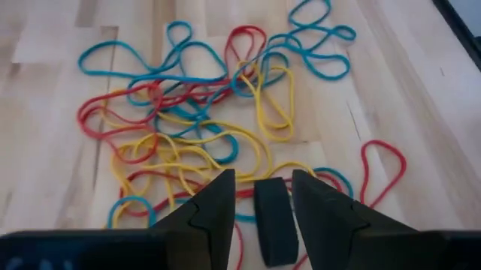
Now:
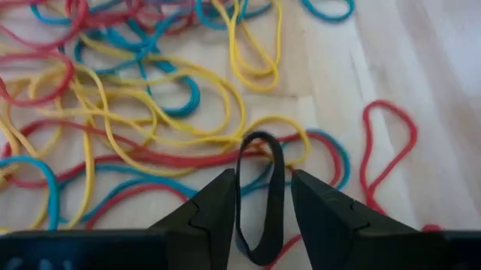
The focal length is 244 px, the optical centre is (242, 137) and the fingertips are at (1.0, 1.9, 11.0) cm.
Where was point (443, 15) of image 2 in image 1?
[425, 63]
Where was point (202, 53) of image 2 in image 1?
[238, 116]
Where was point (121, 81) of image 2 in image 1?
[186, 141]
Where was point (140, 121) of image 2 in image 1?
[201, 167]
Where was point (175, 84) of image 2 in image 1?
[221, 140]
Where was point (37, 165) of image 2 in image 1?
[141, 201]
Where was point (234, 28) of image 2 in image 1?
[259, 94]
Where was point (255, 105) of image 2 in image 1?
[277, 151]
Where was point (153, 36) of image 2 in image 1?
[204, 108]
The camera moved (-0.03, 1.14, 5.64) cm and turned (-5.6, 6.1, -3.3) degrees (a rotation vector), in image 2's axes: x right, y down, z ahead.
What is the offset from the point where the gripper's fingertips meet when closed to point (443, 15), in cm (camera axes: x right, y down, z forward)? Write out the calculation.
Same point in image 1: (425, 63)
Lens distortion: small
With the camera's turn undone = (425, 63) rotated by (5.6, -6.1, 3.3) degrees = (397, 52)
Disparity in x = 397 - 443 = -46 px
Pixels from centre = 397 - 242 = 155 px
Depth = (focal length * move right - pixels from centre * move ahead) / disparity = (244 * (-0.03) - 155 * 5.64) / (-46) = (-7.32 - 874.2) / (-46) = -881.52 / (-46) = 19.2 cm
Right of the camera: about 16.0 cm
Down from the camera: about -9.7 cm
Offset = (right, down, depth) - fingertips = (16.0, -9.7, 19.2) - (1.0, 1.9, 11.0) = (15.0, -11.6, 8.2) cm
Would the fingertips close on that exact spot? no
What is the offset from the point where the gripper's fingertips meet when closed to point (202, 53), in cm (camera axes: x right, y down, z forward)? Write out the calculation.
Same point in image 1: (238, 116)
Lens distortion: small
With the camera's turn undone = (238, 116) rotated by (5.6, -6.1, 3.3) degrees = (214, 90)
Disparity in y = 90 - 53 = 37 px
Pixels from centre = 90 - 137 = -47 px
Depth = (focal length * move down - pixels from centre * move ahead) / disparity = (244 * 1.14 - (-47) * 5.64) / 37 = (278.16 - (-265.08)) / 37 = 543.24 / 37 = 14.7 cm
Right of the camera = (x - centre x) * depth / focal length = (202 - 242) * 14.7 / 244 = -2.4 cm
Down from the camera = (y - centre y) * depth / focal length = (53 - 137) * 14.7 / 244 = -5.1 cm
Offset = (right, down, depth) - fingertips = (-2.4, -5.1, 14.7) - (1.0, 1.9, 11.0) = (-3.4, -7.0, 3.7) cm
Would the fingertips close on that exact spot? no
